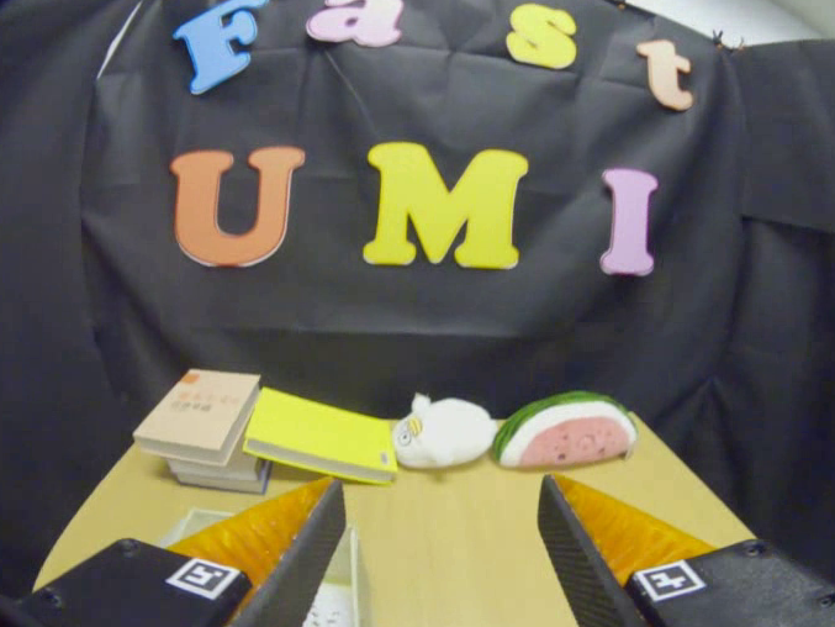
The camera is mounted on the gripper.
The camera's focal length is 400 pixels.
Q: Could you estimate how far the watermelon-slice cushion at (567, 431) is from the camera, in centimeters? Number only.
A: 66.7
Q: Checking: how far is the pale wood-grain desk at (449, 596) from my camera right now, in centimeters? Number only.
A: 38.6
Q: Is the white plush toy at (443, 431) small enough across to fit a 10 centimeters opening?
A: no
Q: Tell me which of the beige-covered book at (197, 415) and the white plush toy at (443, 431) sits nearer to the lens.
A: beige-covered book
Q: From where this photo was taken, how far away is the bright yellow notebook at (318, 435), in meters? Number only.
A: 0.609
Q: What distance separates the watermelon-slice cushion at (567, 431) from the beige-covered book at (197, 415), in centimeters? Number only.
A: 63.6
